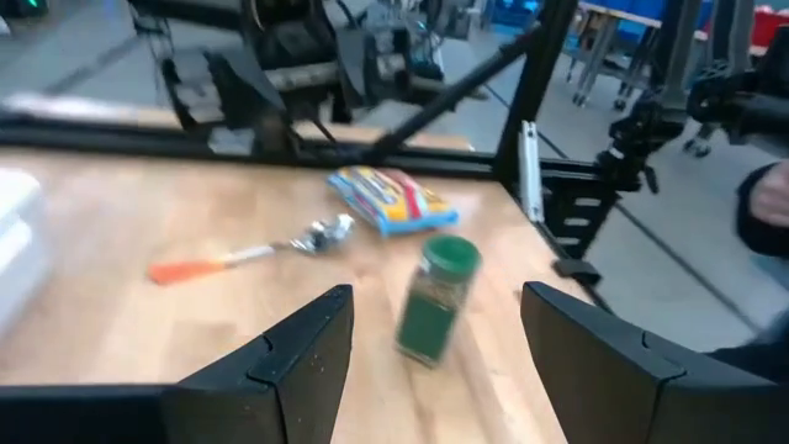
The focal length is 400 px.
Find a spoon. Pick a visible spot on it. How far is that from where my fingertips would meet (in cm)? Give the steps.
Where the fingertips would meet: pixel (434, 295), depth ≈ 11.0 cm
Spoon: pixel (327, 233), depth ≈ 42.9 cm
Forward = object depth - fingertip depth = 42.9 - 11.0 = 31.9 cm
Right of the fingertips ≈ -8.6 cm
Down from the fingertips ≈ -1.1 cm
Distance = √(forward² + right² + down²) = √(31.9² + (-8.6)² + (-1.1)²) = 33.1 cm
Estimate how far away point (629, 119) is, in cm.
66.6
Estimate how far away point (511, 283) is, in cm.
45.0
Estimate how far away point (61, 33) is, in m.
3.418
